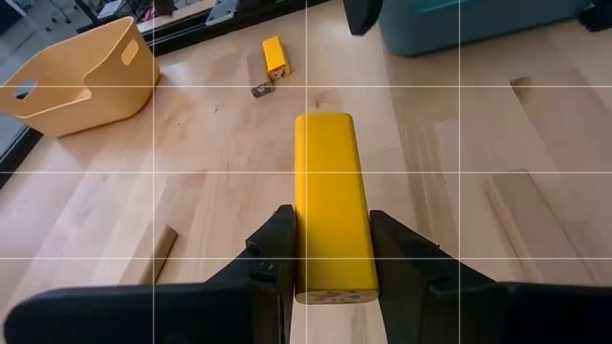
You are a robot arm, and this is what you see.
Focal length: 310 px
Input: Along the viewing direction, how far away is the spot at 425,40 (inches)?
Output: approx. 11.4 inches
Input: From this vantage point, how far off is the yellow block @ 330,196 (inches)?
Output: approx. 4.2 inches
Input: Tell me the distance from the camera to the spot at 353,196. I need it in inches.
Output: approx. 4.2 inches
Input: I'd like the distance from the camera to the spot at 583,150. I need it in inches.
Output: approx. 8.1 inches
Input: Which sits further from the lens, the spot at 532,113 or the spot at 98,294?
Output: the spot at 532,113
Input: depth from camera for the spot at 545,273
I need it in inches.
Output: approx. 6.7 inches
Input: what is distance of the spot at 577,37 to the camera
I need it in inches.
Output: approx. 10.5 inches
